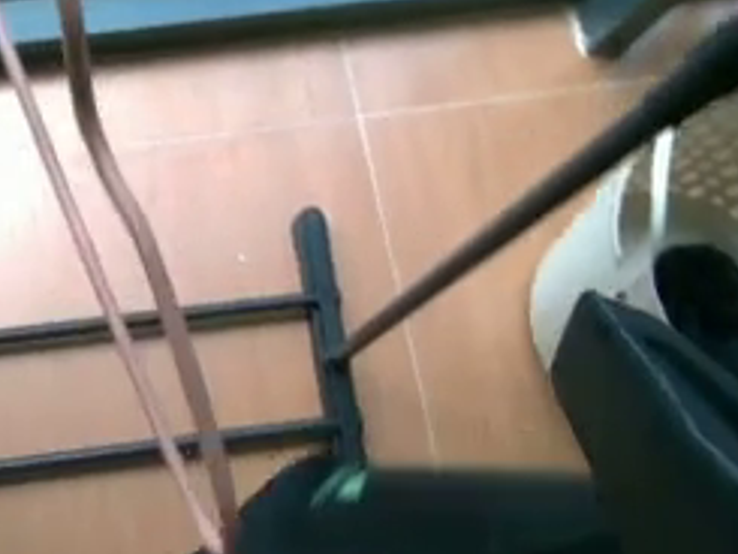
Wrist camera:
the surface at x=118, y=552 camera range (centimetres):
115
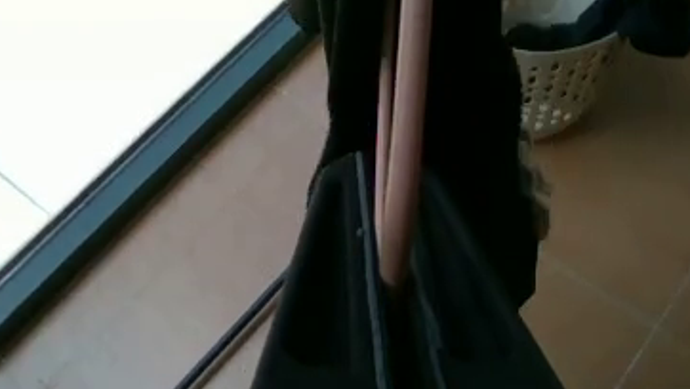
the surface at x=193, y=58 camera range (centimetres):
147
